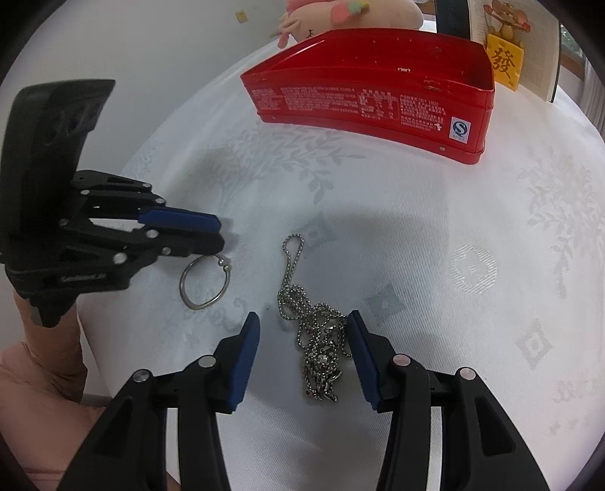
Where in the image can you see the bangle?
[204,281]

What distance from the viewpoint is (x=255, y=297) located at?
0.477 ft

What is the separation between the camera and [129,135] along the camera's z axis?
421 mm

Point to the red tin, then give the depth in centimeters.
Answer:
(359, 102), 15.5 centimeters

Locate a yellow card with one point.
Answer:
(505, 62)

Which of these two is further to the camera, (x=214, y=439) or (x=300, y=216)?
(x=300, y=216)

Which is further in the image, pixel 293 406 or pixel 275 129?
pixel 275 129

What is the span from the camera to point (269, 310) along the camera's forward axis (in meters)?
0.139

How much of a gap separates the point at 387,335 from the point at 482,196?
0.121 meters

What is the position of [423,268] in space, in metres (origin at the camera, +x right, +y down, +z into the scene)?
(0.070, 0.006, 0.121)

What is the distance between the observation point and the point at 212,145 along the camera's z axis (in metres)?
0.258

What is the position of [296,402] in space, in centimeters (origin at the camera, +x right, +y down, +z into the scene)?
(-0.3, 7.9, 10.9)

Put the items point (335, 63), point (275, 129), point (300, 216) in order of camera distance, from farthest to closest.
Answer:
point (335, 63)
point (275, 129)
point (300, 216)

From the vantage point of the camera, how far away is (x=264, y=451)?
0.099 meters

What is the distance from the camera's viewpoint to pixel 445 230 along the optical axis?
0.412ft

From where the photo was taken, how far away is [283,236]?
0.160 metres

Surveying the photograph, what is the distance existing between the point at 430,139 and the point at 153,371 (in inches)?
11.34

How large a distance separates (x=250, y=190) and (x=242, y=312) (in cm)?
10.6

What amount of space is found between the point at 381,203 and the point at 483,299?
9.1 cm

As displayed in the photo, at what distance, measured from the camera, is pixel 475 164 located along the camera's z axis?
137 millimetres

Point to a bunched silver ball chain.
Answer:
(321,351)
